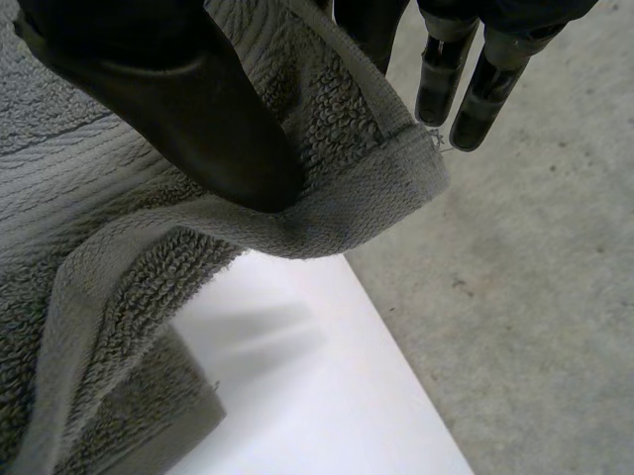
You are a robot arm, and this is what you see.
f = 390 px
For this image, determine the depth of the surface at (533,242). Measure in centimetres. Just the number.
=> 43.7
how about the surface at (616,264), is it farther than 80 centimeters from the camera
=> No.
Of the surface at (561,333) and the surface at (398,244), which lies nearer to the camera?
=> surface at (561,333)
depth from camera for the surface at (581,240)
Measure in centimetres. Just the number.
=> 41.7
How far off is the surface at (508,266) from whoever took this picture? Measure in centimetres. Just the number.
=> 44.7
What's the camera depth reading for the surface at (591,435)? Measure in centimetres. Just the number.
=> 40.5
